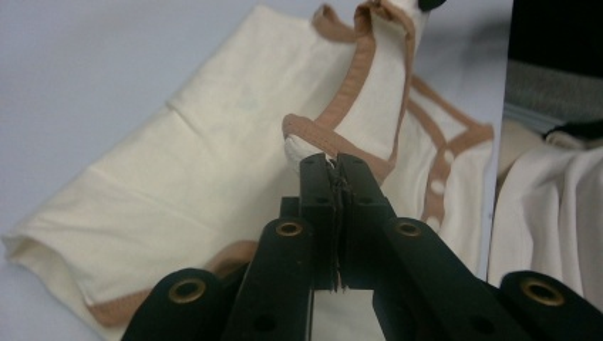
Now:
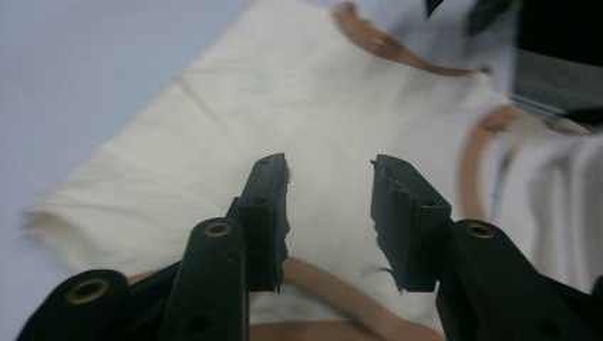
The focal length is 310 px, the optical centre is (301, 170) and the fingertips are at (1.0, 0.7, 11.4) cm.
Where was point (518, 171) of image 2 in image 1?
[513, 188]
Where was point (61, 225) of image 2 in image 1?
[44, 250]
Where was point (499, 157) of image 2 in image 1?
[496, 175]
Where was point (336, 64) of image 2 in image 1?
[319, 76]
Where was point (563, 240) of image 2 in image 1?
[561, 259]
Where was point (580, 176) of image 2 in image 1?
[576, 192]
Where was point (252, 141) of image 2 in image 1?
[237, 156]
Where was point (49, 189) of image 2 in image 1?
[31, 213]
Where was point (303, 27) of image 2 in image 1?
[287, 37]
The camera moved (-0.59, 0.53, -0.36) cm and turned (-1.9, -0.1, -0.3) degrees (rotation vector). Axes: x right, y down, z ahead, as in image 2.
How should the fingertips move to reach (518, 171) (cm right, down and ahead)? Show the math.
Same point in image 1: (513, 188)
Lens distortion: small
Without the rotation = (513, 188) rotated by (1.9, 0.1, 0.3) degrees = (513, 179)
Disparity in y = 179 - 171 = 8 px, too small to triangulate
Estimated depth ≈ 24.7 cm
Right of the camera ≈ 17.5 cm
Down from the camera ≈ 0.0 cm
Offset = (right, down, depth) - fingertips = (17.5, 0.0, 24.7) - (1.0, 0.7, 11.4) = (16.5, -0.7, 13.3) cm
Between the fingers? no
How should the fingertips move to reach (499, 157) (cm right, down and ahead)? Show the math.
Same point in image 1: (496, 175)
Lens distortion: small
Without the rotation = (496, 175) rotated by (1.9, 0.1, 0.3) degrees = (497, 166)
Disparity in y = 166 - 157 = 9 px, too small to triangulate
Estimated depth ≈ 20.2 cm
Right of the camera ≈ 13.1 cm
Down from the camera ≈ -0.9 cm
Offset = (right, down, depth) - fingertips = (13.1, -0.9, 20.2) - (1.0, 0.7, 11.4) = (12.1, -1.6, 8.8) cm
Between the fingers? no
